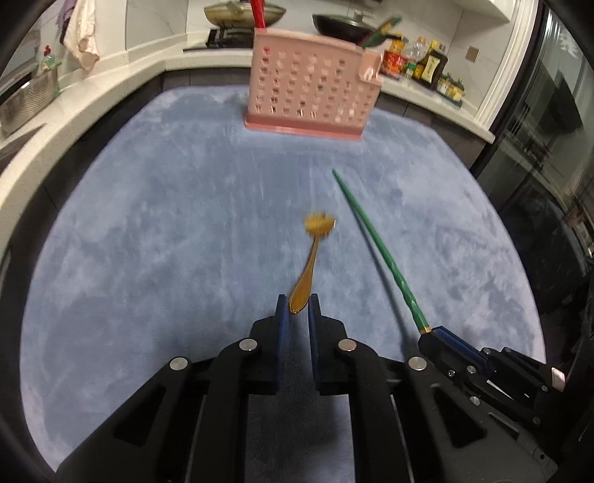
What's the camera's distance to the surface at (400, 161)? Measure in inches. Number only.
12.8
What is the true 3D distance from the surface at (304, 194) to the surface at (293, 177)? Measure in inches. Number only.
1.1
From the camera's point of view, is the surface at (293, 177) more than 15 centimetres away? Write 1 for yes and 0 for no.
1
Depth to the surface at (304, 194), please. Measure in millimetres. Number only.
234
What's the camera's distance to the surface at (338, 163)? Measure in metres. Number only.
0.281
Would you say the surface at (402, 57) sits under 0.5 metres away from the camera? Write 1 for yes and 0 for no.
0
